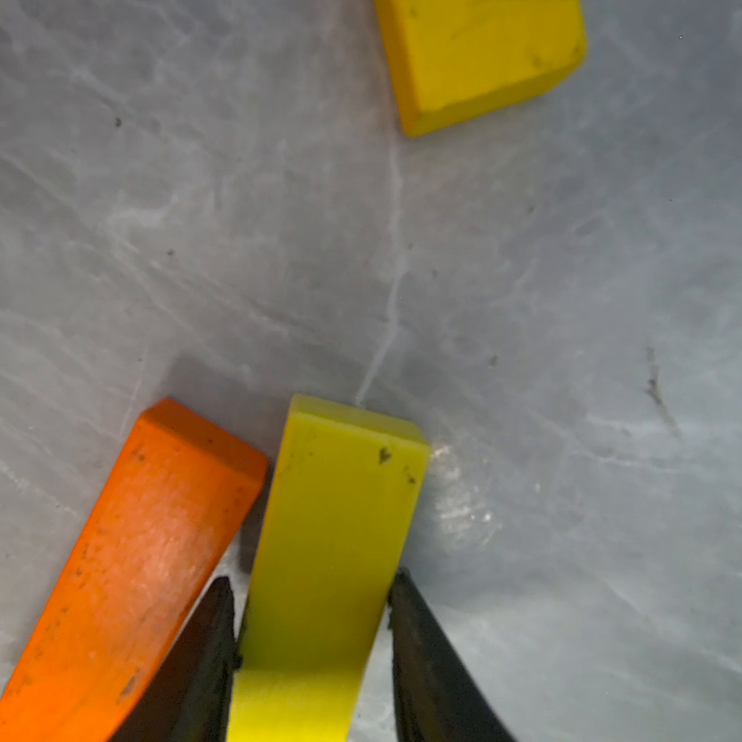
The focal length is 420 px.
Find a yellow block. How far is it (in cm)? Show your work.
Pixel: (337, 527)
Opposite edges: (253, 565), (387, 598)
Apparent size = √((387 - 253)² + (598 - 565)²) = 138 px
Physical size ≈ 2.9 cm
Depth = focal length · physical size / apparent size = 420 · 2.9 / 138 = 8.8 cm
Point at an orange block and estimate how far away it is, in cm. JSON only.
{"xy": [145, 565], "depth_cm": 8.9}
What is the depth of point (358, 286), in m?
0.092
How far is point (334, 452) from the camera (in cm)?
8.2
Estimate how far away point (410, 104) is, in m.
0.076
